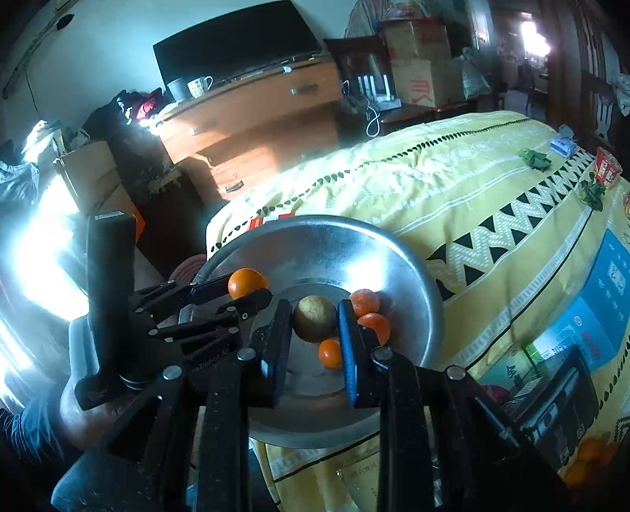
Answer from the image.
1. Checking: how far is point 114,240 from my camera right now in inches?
The image puts point 114,240 at a depth of 3.2 in.
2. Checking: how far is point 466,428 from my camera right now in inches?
The image puts point 466,428 at a depth of 1.6 in.
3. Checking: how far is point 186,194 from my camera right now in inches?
The image puts point 186,194 at a depth of 41.3 in.
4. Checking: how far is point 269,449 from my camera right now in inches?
The image puts point 269,449 at a depth of 7.7 in.
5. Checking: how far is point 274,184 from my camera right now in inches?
The image puts point 274,184 at a depth of 21.9 in.
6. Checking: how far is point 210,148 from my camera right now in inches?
The image puts point 210,148 at a depth of 37.1 in.
